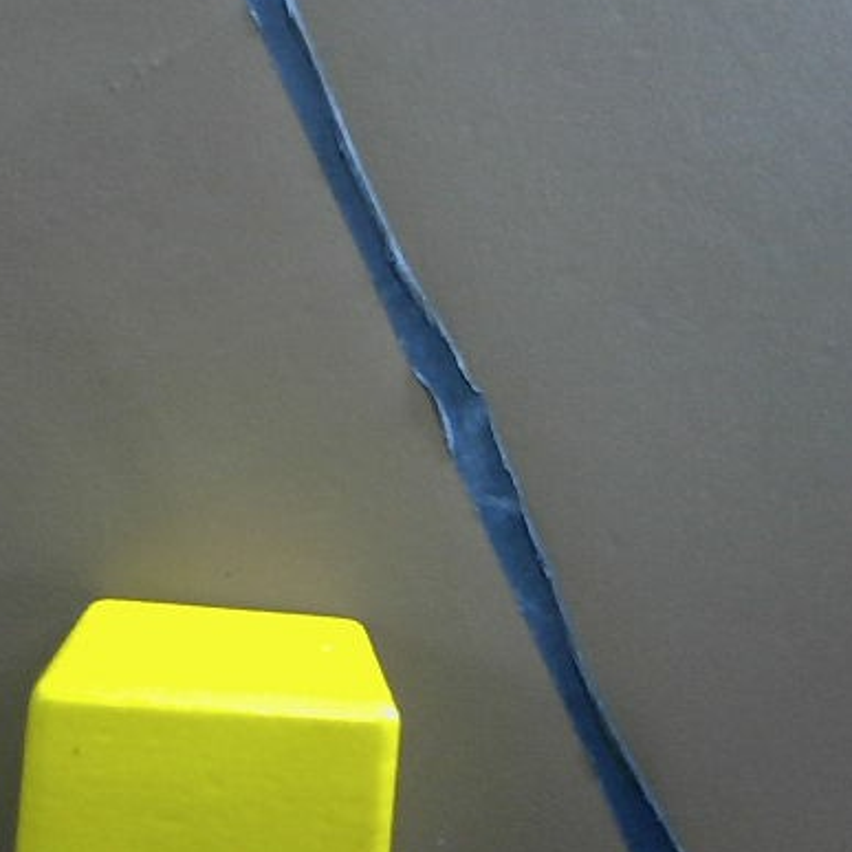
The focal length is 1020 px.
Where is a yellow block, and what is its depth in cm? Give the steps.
Position in the image: (210, 743)
Edges: (27, 740), (397, 740)
Apparent span = 397 - 27 = 370 px
Actual span ≈ 4.9 cm
Depth = focal length · actual span / apparent span = 1020 · 4.9 / 370 = 13.5 cm
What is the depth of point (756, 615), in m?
0.19
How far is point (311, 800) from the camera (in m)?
0.14
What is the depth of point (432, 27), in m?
0.19
